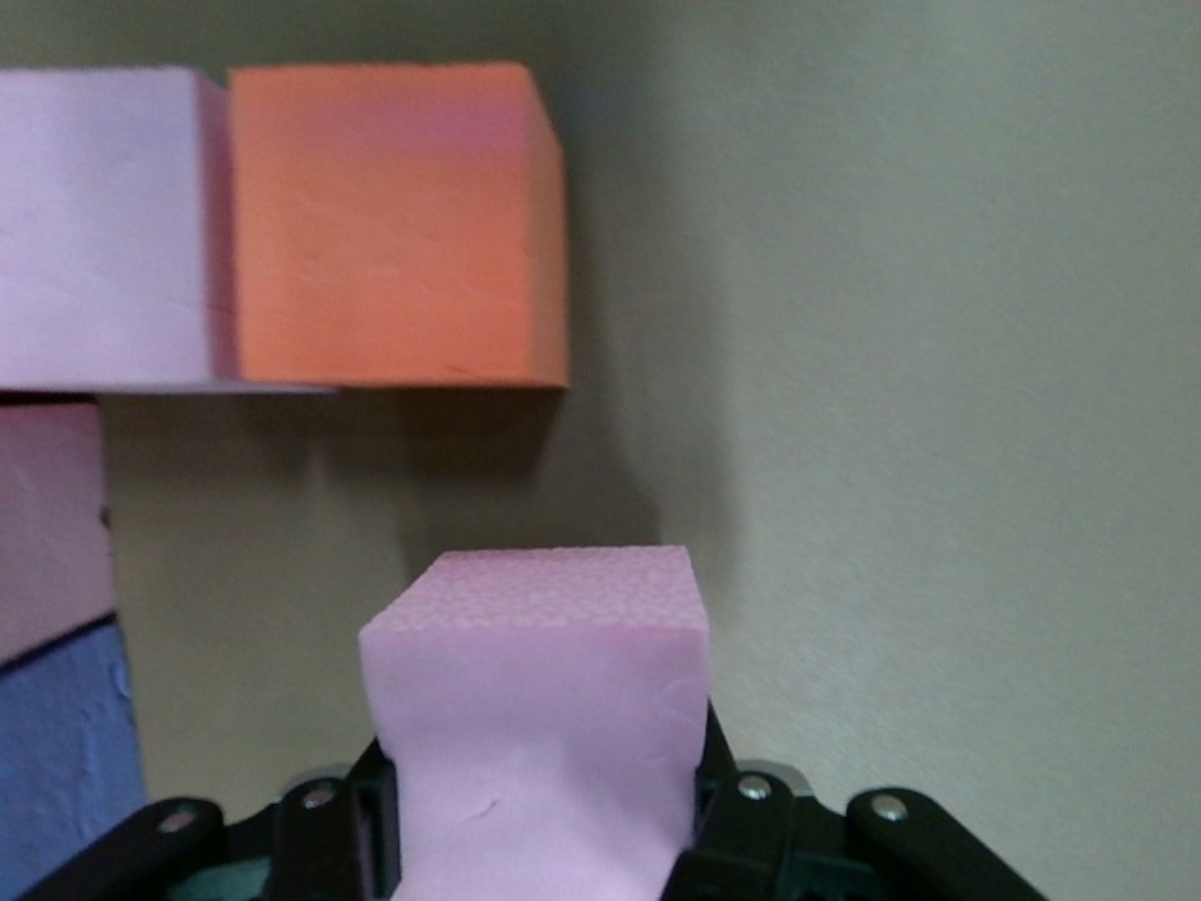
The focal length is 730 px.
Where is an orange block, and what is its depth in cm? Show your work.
Location: (402, 244)
Opposite edges: (398, 64), (398, 383)
Apparent size = 383 - 64 = 319 px
Real size ≈ 6.1 cm
Distance from the camera = focal length * real size / apparent size = 730 * 6.1 / 319 = 14.0 cm
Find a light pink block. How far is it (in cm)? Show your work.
Location: (115, 154)
Opposite edges: (121, 70), (121, 389)
Apparent size = 389 - 70 = 319 px
Real size ≈ 6.2 cm
Distance from the camera = focal length * real size / apparent size = 730 * 6.2 / 319 = 14.2 cm
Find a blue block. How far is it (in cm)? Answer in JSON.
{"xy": [68, 740], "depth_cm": 19.5}
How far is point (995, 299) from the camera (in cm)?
18.7
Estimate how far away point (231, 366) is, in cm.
14.8
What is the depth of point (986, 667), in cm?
19.4
